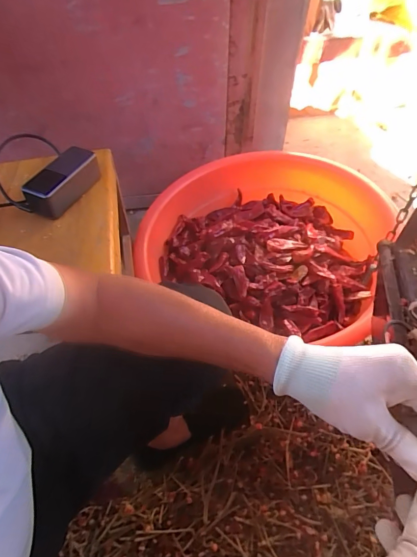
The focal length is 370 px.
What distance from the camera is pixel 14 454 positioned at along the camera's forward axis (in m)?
0.38

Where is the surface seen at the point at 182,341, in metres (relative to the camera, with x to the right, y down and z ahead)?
(-0.024, 0.059, 0.347)

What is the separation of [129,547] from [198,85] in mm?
959

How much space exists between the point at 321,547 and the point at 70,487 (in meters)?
0.42

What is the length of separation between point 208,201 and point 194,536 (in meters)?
0.75

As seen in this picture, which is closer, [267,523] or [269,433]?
[267,523]

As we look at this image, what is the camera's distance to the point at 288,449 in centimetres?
70.6

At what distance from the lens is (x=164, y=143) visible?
1004mm

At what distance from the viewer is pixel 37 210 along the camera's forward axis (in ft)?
1.90

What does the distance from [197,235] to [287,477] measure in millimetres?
562

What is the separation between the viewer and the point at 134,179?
42.52 inches

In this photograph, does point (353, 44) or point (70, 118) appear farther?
point (353, 44)

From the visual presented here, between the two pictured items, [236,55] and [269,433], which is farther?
[236,55]

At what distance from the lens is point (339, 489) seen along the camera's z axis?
67.8 centimetres

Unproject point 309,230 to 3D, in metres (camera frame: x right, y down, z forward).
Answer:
(0.233, -0.111, 0.857)

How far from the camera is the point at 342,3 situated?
3.580 ft

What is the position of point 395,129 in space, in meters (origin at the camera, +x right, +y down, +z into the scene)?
(0.744, -0.594, 1.485)

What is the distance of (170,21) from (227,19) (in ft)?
0.39

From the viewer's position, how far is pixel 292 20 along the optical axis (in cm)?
91.2

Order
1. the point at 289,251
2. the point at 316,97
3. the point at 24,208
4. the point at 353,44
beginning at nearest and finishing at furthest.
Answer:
the point at 24,208, the point at 289,251, the point at 353,44, the point at 316,97

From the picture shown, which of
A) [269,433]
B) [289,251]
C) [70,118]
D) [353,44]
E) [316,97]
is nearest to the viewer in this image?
[269,433]

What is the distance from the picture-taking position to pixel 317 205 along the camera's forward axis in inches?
38.21

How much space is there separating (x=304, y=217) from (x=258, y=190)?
0.16 metres
